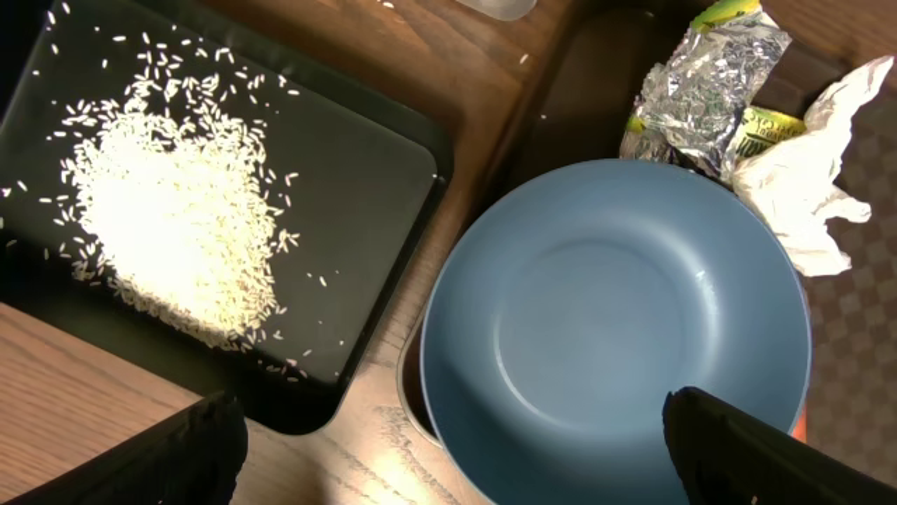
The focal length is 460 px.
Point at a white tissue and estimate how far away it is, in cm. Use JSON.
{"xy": [782, 187], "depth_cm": 24.4}
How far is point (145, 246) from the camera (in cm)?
27.4
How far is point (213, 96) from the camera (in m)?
0.27
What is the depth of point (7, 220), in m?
0.27
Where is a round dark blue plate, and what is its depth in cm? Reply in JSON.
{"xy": [618, 295], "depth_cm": 27.7}
